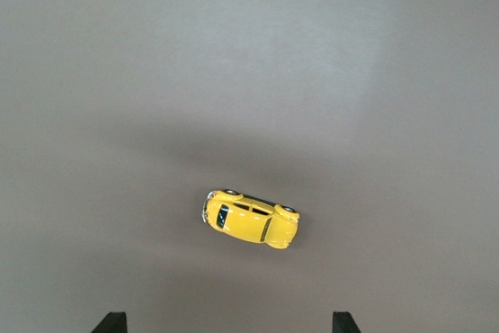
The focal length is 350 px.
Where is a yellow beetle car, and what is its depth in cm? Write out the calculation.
Pixel: (251, 219)
Edge pixels: (204, 205), (296, 232)
Span in pixels = √((296 − 204)² + (232 − 205)²) = 96 px
Real span ≈ 10.7 cm
Depth = focal length × real span ÷ span in pixels = 350 × 10.7 ÷ 96 = 39.0 cm
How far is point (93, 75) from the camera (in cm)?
36.9
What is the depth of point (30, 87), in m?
0.373
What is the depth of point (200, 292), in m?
0.439
